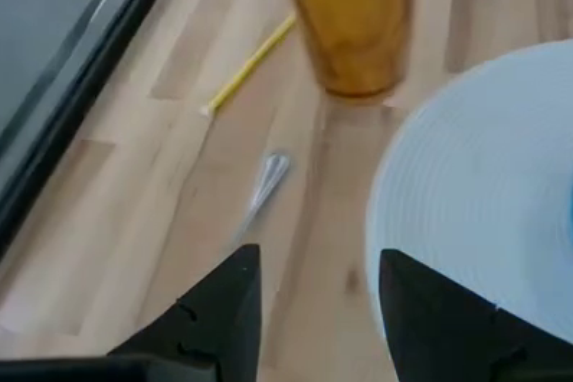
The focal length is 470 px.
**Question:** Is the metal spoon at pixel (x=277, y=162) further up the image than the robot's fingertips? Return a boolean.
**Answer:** True.

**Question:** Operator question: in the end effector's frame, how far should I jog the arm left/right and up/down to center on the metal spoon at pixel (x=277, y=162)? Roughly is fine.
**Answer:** Move the gripper 0.02 m left and 0.05 m down.

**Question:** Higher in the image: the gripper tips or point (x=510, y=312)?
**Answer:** The gripper tips are higher in the image.

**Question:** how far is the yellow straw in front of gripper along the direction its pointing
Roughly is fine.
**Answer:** It's 0.33 m.

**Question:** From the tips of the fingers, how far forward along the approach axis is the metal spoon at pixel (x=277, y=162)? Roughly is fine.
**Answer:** Around 0.26 m forward.

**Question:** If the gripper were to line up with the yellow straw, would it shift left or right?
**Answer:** The answer is left.

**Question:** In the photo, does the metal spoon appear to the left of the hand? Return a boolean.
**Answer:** true

